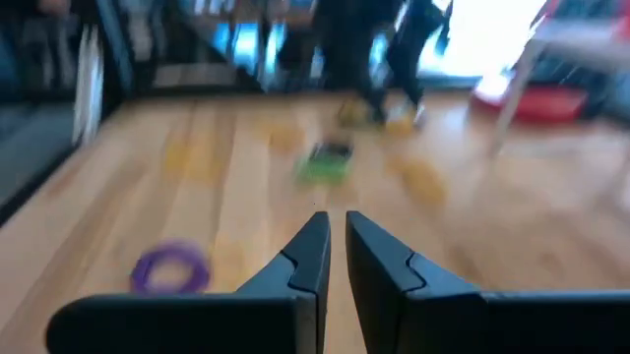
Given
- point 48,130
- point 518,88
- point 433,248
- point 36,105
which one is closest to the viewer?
point 433,248

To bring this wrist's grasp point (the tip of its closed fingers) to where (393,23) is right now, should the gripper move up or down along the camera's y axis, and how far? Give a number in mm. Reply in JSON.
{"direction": "up", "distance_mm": 165}

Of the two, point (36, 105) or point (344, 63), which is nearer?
point (344, 63)

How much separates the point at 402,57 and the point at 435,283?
0.295 m

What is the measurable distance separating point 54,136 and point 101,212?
0.211m

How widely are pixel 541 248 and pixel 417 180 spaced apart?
0.122 m

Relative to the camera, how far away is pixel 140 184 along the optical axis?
330 millimetres

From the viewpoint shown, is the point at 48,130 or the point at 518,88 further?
the point at 48,130

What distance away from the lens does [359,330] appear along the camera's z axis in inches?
7.88

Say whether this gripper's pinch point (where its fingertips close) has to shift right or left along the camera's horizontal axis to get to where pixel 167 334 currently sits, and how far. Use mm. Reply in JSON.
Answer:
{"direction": "left", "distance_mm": 27}

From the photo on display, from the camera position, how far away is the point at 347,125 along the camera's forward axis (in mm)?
447

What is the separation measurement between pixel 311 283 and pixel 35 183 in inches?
15.58

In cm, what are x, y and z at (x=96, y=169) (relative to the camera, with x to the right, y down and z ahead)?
(-24.1, -0.7, 35.4)

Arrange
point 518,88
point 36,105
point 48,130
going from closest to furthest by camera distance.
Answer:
1. point 518,88
2. point 48,130
3. point 36,105

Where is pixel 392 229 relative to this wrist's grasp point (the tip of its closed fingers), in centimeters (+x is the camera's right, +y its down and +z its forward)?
(5.7, 2.7, 16.6)

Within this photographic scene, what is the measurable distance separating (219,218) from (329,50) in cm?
17.6

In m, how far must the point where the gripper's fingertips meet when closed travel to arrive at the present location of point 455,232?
0.199

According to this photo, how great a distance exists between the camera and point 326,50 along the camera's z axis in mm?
274

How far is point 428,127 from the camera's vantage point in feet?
1.443

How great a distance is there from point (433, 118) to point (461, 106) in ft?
0.244

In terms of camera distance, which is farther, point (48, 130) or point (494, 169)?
point (48, 130)

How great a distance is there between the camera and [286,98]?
1.748 feet

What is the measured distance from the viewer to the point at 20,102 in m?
0.491

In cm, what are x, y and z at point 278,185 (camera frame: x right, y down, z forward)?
(-3.7, 0.9, 33.0)

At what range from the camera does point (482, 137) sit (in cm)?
41.7

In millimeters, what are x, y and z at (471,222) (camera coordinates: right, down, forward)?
(139, 41, 283)

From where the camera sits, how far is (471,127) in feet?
1.450
